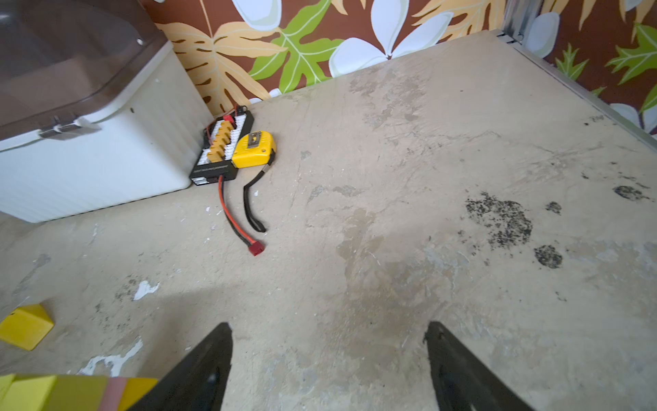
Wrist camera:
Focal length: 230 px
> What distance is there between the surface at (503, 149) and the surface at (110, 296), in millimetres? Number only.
485
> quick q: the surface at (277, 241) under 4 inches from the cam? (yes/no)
no
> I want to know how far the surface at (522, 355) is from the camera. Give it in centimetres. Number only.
16.1
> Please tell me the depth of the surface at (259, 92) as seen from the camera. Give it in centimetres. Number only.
47.9
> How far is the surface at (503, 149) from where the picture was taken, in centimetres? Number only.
25.8
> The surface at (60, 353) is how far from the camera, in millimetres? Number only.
250
